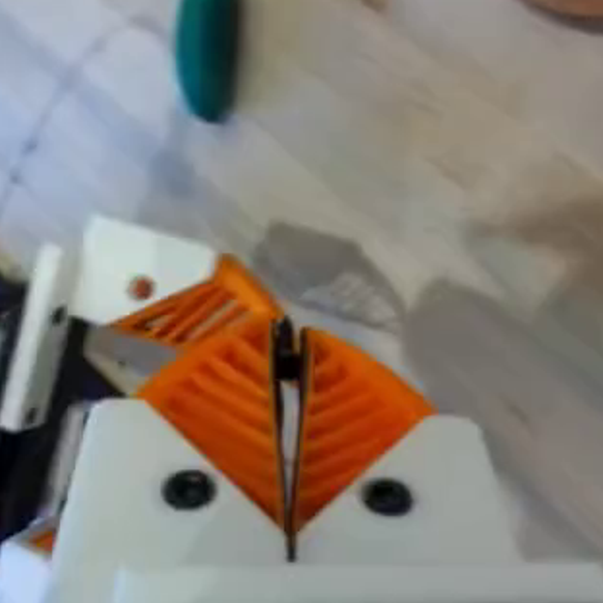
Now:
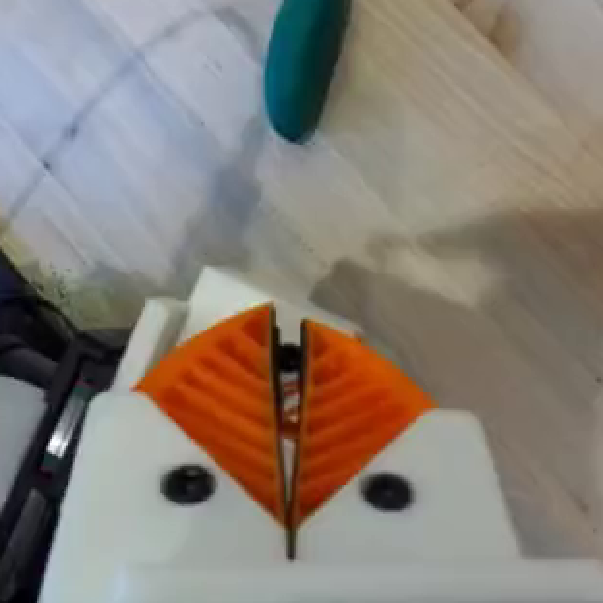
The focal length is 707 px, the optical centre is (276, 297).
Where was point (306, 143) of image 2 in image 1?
[224, 122]
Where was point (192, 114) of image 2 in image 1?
[127, 113]
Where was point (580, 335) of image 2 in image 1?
[489, 255]
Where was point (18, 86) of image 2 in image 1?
out of view
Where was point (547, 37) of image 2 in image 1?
out of view
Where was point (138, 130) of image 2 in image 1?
[84, 135]
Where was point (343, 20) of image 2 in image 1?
[238, 7]
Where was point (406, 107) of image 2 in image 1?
[306, 74]
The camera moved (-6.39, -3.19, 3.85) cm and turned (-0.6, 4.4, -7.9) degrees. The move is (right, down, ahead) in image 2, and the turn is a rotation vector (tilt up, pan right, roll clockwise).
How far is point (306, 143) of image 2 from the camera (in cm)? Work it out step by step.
Match in image 1: (224, 122)
Lens distortion: small
Without the rotation = (224, 122) rotated by (0.6, -4.4, 7.9) degrees = (194, 104)
Parallax in x = 194 - 306 = -112 px
Pixels from centre = 194 - 276 = -82 px
Depth = (focal length × move right - pixels from centre × move ahead) / parallax = (707 × (-6.39) - (-82) × 3.85) / (-112) = (-4517.73 - (-315.7)) / (-112) = -4202.03 / (-112) = 37.5 cm
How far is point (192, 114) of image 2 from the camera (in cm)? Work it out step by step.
Match in image 1: (127, 113)
Lens distortion: small
Without the rotation = (127, 113) rotated by (0.6, -4.4, 7.9) degrees = (97, 79)
Parallax in x = 97 - 192 = -95 px
Pixels from centre = 97 - 276 = -179 px
Depth = (focal length × move right - pixels from centre × move ahead) / parallax = (707 × (-6.39) - (-179) × 3.85) / (-95) = (-4517.73 - (-689.15)) / (-95) = -3828.58 / (-95) = 40.3 cm
